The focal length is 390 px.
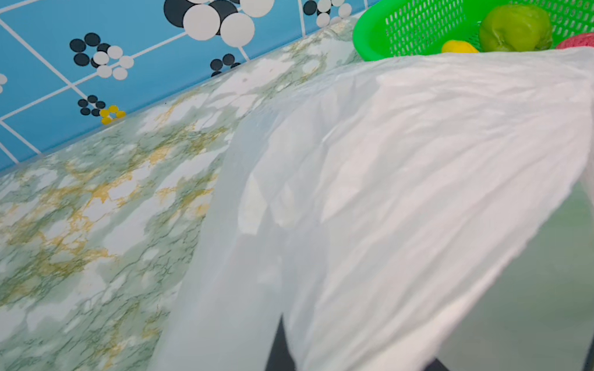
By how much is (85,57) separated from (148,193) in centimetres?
22.3

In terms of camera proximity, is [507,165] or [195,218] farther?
[195,218]

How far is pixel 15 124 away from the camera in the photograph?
57.9 centimetres

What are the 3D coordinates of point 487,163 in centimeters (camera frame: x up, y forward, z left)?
(0.5, 8.2, -4.0)

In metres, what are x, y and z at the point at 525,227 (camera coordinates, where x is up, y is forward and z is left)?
(-0.007, 0.077, -0.044)

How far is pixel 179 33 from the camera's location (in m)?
0.565

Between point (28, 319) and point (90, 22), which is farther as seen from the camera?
point (90, 22)

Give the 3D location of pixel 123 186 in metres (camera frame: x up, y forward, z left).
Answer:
(0.004, 0.514, 0.222)

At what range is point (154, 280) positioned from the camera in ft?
1.411

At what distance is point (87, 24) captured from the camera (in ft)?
1.689

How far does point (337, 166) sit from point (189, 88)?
0.574 metres

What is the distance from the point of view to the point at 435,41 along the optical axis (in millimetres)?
498

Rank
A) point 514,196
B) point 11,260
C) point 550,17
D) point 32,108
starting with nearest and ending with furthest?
point 514,196 < point 550,17 < point 11,260 < point 32,108

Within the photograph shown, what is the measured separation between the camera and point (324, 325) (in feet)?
0.243

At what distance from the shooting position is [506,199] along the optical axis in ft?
0.259

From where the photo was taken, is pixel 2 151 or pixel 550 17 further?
pixel 2 151

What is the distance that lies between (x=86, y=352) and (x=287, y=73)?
38.6 cm

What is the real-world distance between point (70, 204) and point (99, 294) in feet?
0.481

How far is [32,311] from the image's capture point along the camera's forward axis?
1.464 feet

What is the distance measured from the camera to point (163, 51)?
576mm

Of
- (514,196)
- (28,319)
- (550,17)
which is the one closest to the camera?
(514,196)

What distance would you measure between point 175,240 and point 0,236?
25.4 cm
